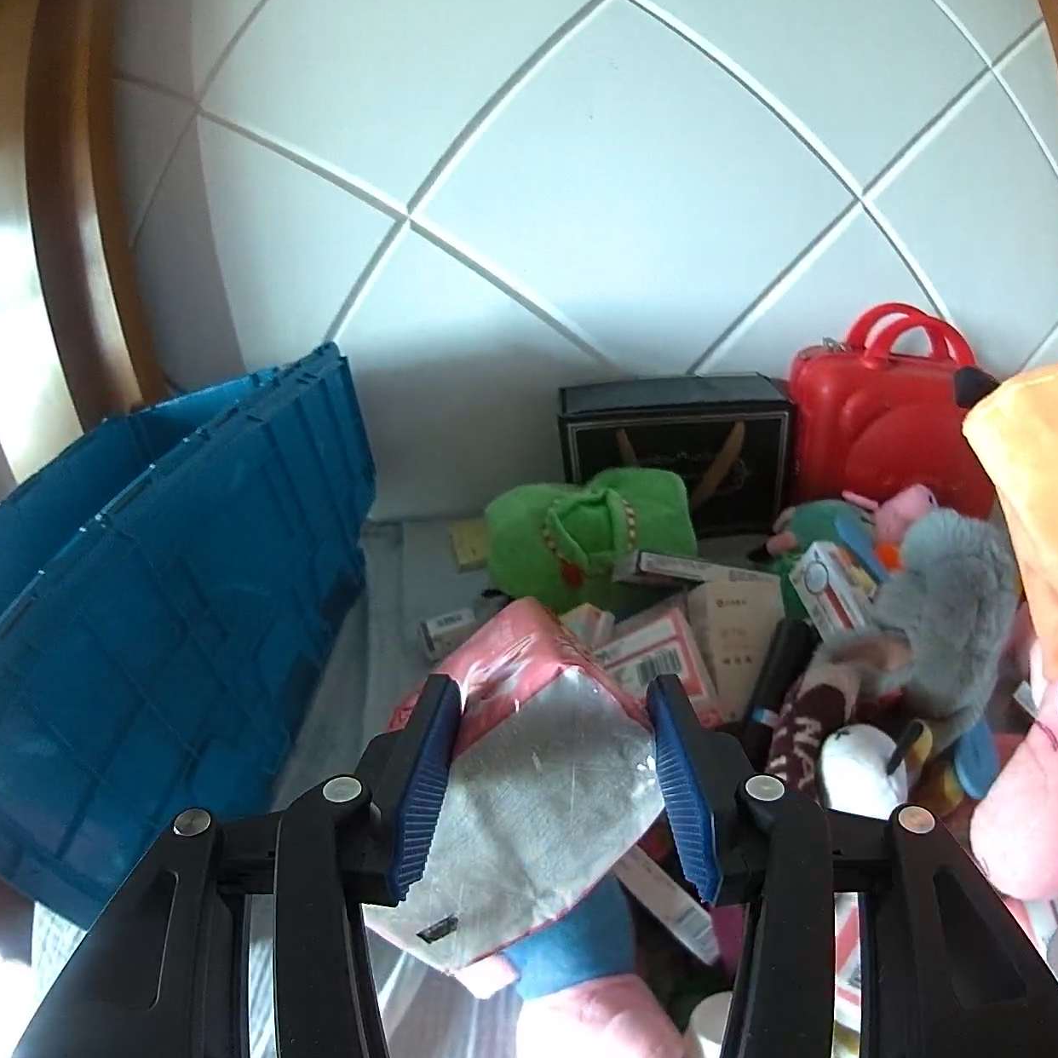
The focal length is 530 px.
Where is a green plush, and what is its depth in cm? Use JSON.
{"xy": [557, 539], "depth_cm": 52.4}
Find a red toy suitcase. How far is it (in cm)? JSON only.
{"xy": [879, 420], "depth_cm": 49.1}
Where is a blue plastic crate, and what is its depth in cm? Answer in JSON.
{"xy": [140, 685], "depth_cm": 22.6}
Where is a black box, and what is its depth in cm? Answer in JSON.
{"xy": [699, 428], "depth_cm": 57.4}
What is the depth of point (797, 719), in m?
0.271
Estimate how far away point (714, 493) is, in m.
0.611
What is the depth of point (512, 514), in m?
0.545
